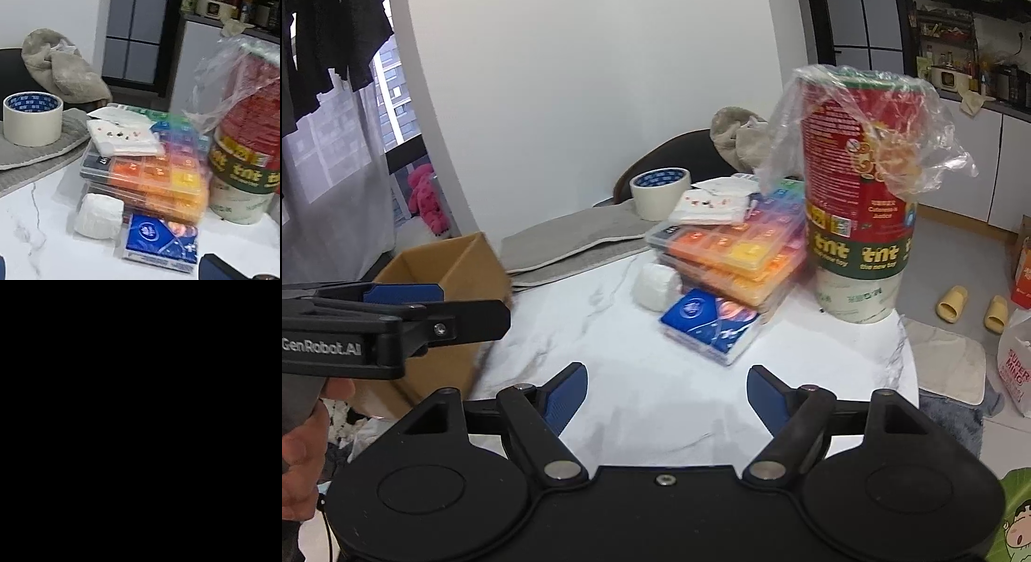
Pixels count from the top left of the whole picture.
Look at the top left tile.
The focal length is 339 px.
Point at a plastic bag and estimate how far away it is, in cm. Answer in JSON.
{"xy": [262, 133], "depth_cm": 31.3}
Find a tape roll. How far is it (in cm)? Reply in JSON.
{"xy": [32, 120], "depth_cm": 43.5}
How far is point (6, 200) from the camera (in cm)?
37.3
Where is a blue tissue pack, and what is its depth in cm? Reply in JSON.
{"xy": [160, 240], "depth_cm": 31.8}
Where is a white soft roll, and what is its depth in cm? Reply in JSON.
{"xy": [100, 215], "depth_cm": 32.4}
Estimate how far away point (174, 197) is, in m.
0.341
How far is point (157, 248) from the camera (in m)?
0.310
